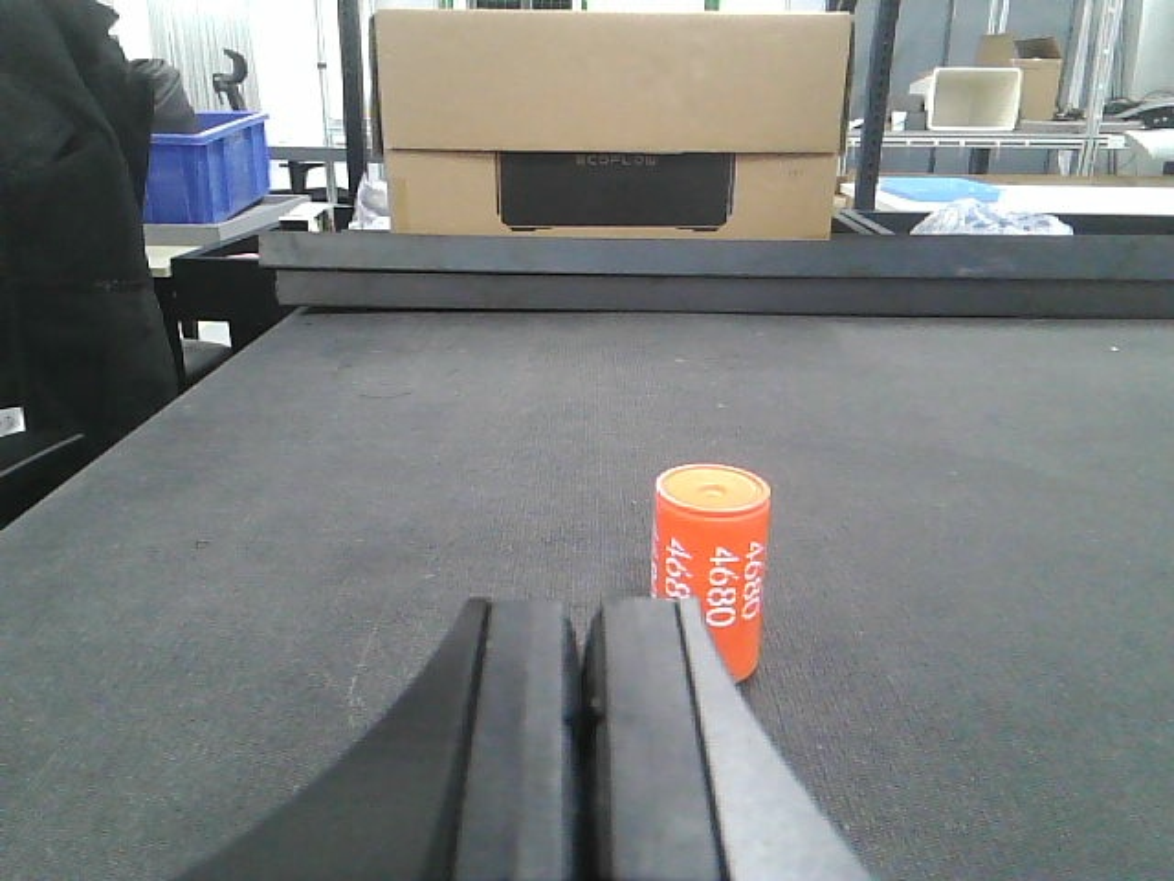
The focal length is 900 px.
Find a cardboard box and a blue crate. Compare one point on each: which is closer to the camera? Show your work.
Cardboard box: pixel (609, 125), depth ≈ 87.7 cm
Blue crate: pixel (204, 164), depth ≈ 141.5 cm
Compare the depths: 87.7 < 141.5
Answer: cardboard box
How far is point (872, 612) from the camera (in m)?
0.418
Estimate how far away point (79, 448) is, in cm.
89.0
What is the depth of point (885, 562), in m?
0.461
